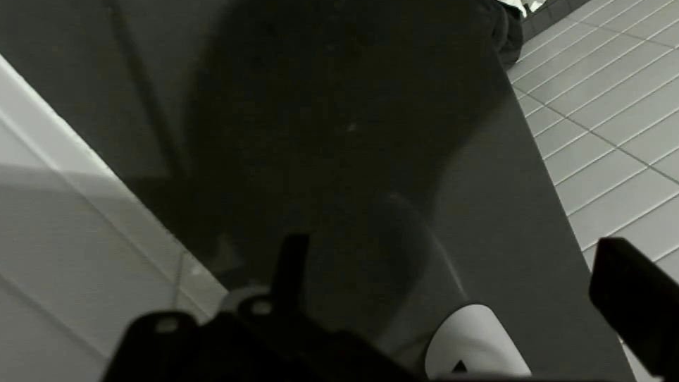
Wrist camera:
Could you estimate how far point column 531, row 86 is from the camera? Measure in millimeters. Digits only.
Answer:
1111
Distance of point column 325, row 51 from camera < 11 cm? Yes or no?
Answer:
No.
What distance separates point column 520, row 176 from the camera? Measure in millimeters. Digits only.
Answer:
308
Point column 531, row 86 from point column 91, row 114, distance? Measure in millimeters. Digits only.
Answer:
1025
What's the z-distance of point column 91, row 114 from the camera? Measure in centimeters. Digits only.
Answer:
25.9
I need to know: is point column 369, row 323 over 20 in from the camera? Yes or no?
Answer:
No.
